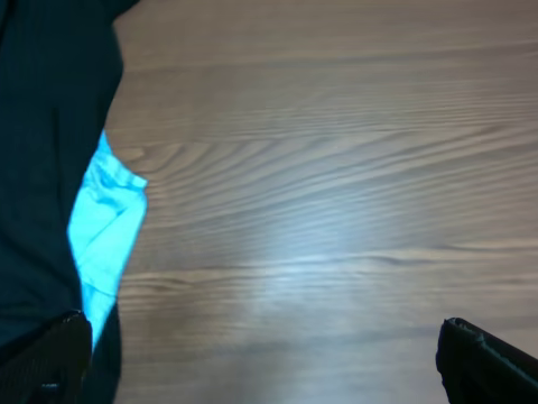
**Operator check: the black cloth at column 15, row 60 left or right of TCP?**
left

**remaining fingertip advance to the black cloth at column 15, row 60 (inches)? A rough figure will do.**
12

